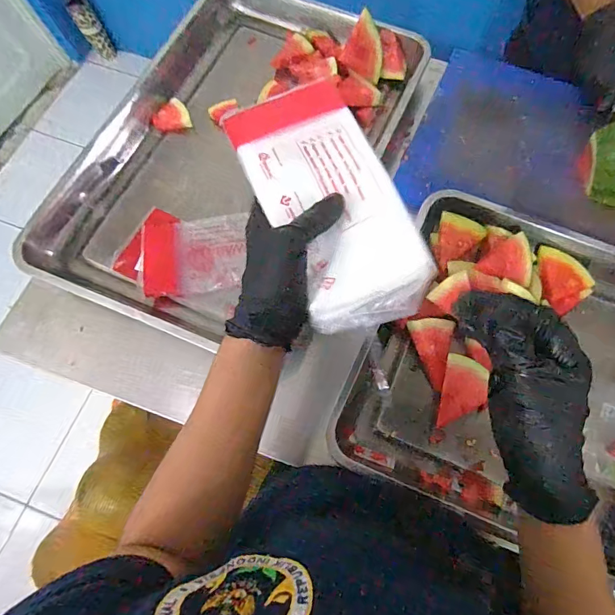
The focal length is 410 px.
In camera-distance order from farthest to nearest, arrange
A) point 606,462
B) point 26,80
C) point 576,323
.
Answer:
point 26,80, point 576,323, point 606,462

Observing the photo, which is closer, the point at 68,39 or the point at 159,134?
the point at 159,134

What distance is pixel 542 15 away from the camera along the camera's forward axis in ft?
2.04

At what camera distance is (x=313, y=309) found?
1.095 ft

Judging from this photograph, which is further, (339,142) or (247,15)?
(247,15)

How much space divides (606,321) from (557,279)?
9.8 centimetres

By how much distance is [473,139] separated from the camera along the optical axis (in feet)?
1.98

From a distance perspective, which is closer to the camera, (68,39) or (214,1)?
(214,1)

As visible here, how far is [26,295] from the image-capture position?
0.63 m

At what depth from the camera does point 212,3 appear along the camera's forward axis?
2.394 ft

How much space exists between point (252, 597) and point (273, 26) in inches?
34.07

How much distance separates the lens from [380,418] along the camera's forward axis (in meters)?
0.51

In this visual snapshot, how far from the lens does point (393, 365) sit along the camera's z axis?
1.728 feet

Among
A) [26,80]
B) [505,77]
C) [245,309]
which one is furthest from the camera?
[26,80]

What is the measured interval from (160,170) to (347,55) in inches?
13.38

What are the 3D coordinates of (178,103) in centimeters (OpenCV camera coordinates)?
(-20.0, -32.9, 70.5)

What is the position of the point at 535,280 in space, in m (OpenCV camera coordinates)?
(0.301, -0.036, 0.500)

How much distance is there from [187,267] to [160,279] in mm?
40

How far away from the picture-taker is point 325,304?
329mm

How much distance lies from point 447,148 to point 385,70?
17.5cm

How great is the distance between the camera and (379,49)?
645 mm

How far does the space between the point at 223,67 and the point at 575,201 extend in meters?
0.61

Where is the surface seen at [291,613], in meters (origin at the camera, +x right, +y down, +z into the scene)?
(-0.005, 0.133, 0.179)
